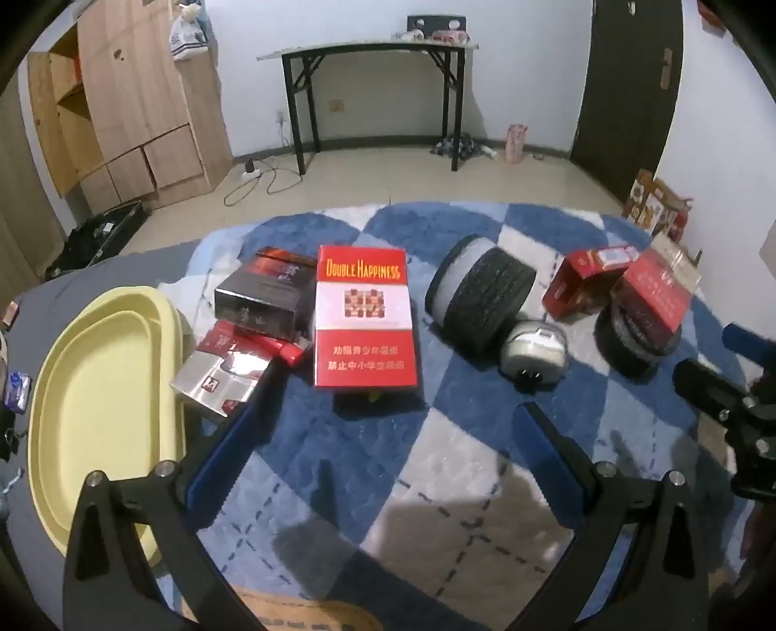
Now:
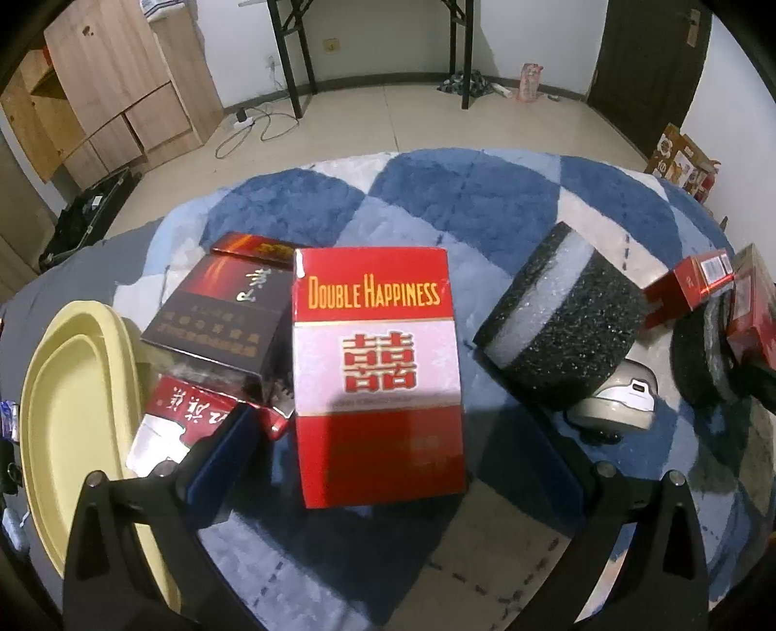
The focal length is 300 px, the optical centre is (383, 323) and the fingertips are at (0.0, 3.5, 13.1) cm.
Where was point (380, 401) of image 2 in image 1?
[364, 323]
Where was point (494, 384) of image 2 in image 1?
[444, 347]
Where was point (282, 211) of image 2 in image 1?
[302, 239]
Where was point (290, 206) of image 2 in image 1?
[307, 236]
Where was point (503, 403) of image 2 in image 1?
[450, 358]
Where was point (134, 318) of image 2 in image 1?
[177, 304]
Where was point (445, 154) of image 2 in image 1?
[420, 205]
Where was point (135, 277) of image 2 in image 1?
[177, 277]
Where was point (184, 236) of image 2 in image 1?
[224, 251]
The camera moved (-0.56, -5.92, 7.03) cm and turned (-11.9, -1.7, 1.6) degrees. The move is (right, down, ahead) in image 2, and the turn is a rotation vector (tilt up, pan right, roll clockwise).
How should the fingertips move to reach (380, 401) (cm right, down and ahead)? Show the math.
In image 1: (364, 323)
Lens distortion: small
Corrected for the turn = (364, 323) rotated by (11.9, 1.7, -1.6) degrees = (372, 260)
Parallax in y = 260 - 401 = -141 px
Pixels from centre = 260 - 323 = -63 px
Depth = (focal length · move down - pixels from centre · move ahead) / parallax = (300 · (-5.92) - (-63) · 7.03) / (-141) = (-1776 - (-442.89)) / (-141) = -1333.11 / (-141) = 9.5 cm
Right of the camera = (x - centre x) · depth / focal length = (380 - 383) · 9.5 / 300 = -0.1 cm
Down from the camera = (y - centre y) · depth / focal length = (401 - 323) · 9.5 / 300 = 2.5 cm
Offset = (right, down, depth) - fingertips = (-0.1, 2.5, 9.5) - (0.0, 3.5, 13.1) = (-0.1, -1.0, -3.6) cm
Would the fingertips close on that exact spot? no
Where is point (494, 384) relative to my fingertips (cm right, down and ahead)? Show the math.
In image 1: (444, 347)
Lens distortion: small
Corrected for the turn = (444, 347) rotated by (11.9, 1.7, -1.6) degrees = (454, 283)
Parallax in y = 283 - 384 = -101 px
Pixels from centre = 283 - 323 = -40 px
Depth = (focal length · move down - pixels from centre · move ahead) / parallax = (300 · (-5.92) - (-40) · 7.03) / (-101) = (-1776 - (-281.2)) / (-101) = -1494.8 / (-101) = 14.8 cm
Right of the camera ≈ 5.9 cm
Down from the camera ≈ 3.2 cm
Offset = (right, down, depth) - fingertips = (5.9, 3.2, 14.8) - (0.0, 3.5, 13.1) = (5.9, -0.3, 1.7) cm
Would the fingertips close on that exact spot? no
